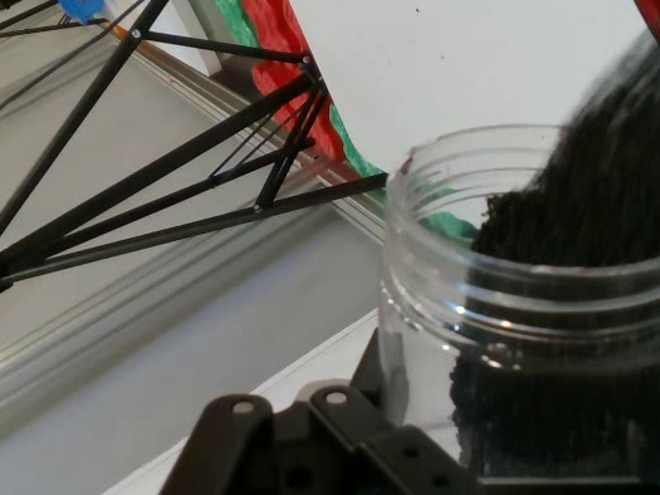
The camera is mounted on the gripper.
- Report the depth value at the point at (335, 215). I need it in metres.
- ~1.132 metres
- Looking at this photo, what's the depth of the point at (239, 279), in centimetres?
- ~109.3 centimetres
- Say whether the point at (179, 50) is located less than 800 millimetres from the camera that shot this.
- no
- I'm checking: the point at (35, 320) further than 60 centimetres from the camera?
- yes
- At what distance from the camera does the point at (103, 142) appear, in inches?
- ~74.8 inches
